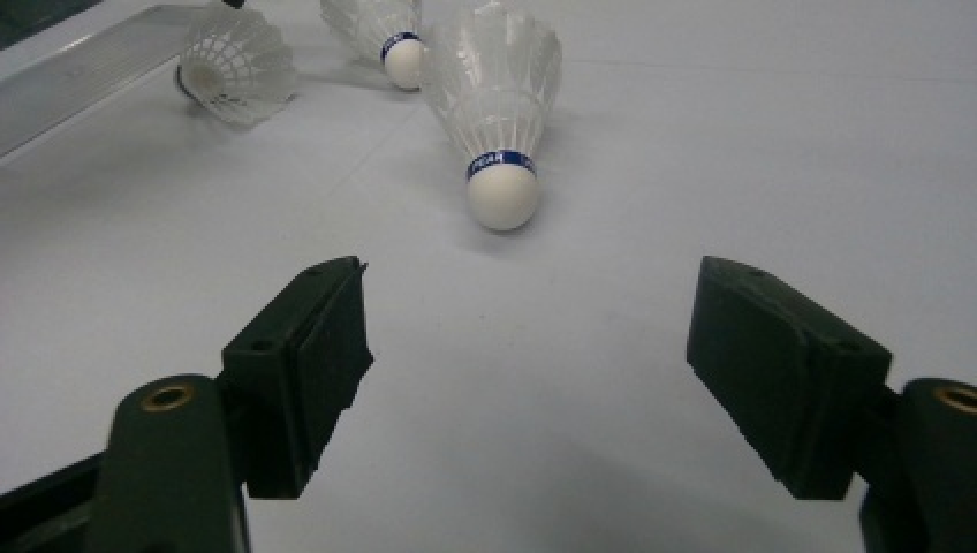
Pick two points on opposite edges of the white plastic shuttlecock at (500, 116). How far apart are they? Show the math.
Real size: about 4.2 cm
Edge pixels: (434, 110), (542, 120)
Apparent size = sqrt((542 - 434)^2 + (120 - 110)^2) = 108 px
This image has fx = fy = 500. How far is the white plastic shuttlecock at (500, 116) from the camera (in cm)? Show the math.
Distance = focal length * real size / apparent size = 500 * 4.2 / 108 = 19.4 cm
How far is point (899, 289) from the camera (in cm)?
14.6
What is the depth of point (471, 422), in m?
0.139
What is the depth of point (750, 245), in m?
0.166
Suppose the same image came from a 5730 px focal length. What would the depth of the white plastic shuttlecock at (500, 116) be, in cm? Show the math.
Distance = focal length * real size / apparent size = 5730 * 4.2 / 108 = 222.8 cm
